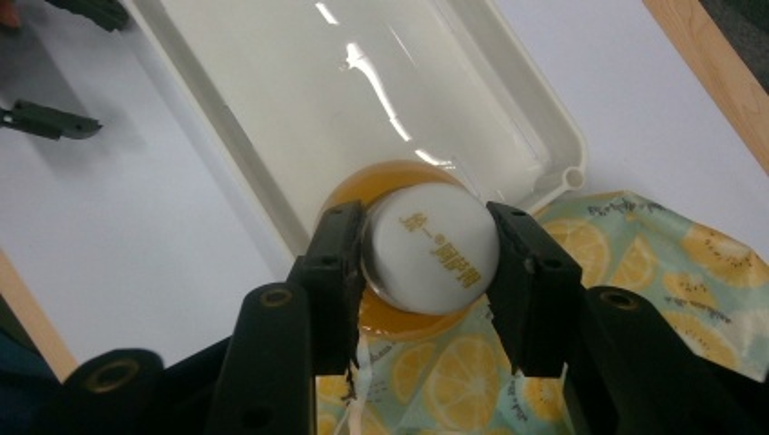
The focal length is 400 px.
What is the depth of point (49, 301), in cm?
25.1
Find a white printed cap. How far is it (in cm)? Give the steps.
Pixel: (432, 249)
Opposite edges: (362, 244), (498, 251)
Apparent span = √((498 - 362)² + (251 - 244)²) = 136 px
Physical span ≈ 3.2 cm
Depth = focal length × physical span / apparent span = 400 × 3.2 / 136 = 9.4 cm
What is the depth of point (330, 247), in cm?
8.3
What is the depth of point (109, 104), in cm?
26.8
